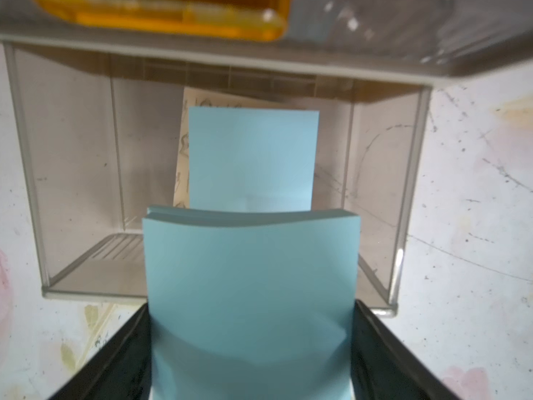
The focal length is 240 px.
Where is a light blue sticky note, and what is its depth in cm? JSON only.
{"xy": [253, 150], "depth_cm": 14.1}
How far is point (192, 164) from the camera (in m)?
0.143
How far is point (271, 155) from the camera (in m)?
0.142
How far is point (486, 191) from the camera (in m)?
0.185
